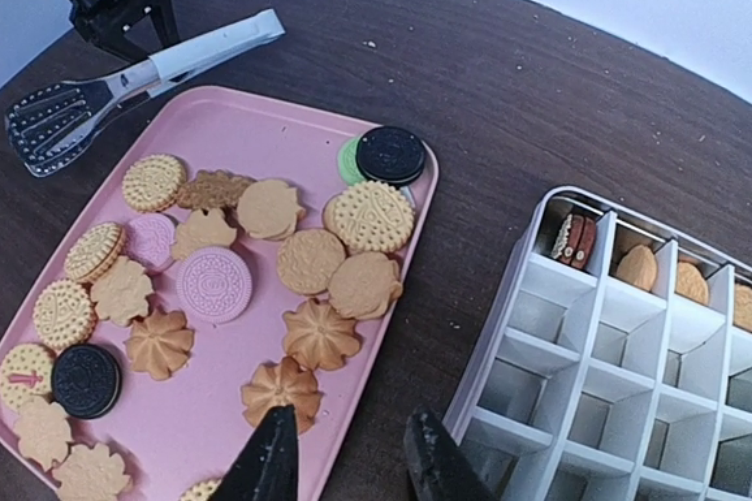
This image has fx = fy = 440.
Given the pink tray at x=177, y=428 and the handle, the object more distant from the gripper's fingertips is the handle.
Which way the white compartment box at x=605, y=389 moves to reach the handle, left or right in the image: left.
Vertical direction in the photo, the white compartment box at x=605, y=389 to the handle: up.
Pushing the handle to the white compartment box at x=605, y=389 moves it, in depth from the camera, closer
